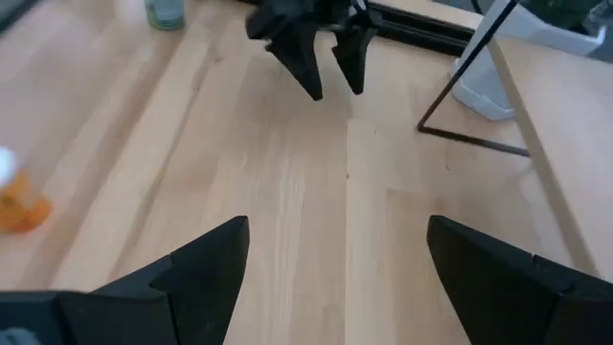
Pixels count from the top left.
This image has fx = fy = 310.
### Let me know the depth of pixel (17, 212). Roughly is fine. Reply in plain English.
In this image, the depth of pixel (17, 212) is roughly 234 mm.

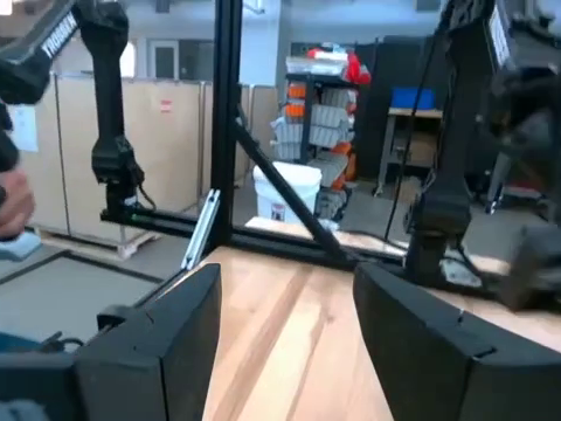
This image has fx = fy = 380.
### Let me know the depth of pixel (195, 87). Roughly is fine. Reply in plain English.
In this image, the depth of pixel (195, 87) is roughly 2883 mm.

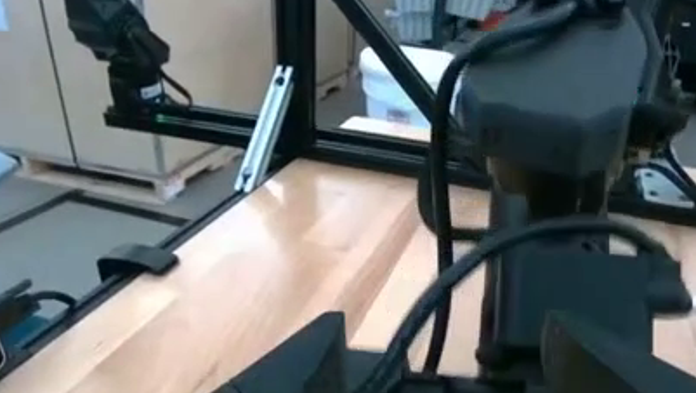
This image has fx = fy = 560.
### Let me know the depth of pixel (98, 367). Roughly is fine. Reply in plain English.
In this image, the depth of pixel (98, 367) is roughly 358 mm.

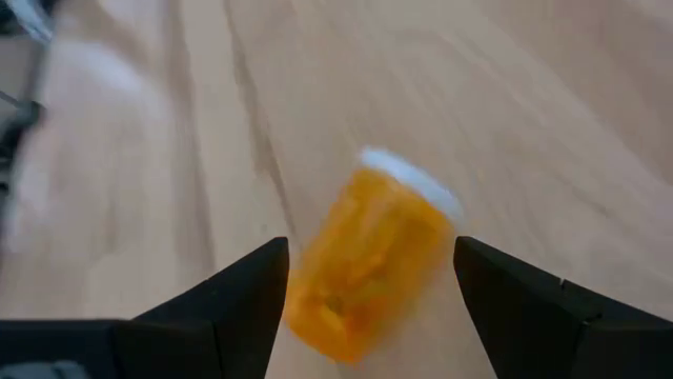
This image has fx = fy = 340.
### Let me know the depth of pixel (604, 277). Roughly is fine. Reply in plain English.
In this image, the depth of pixel (604, 277) is roughly 116 mm.

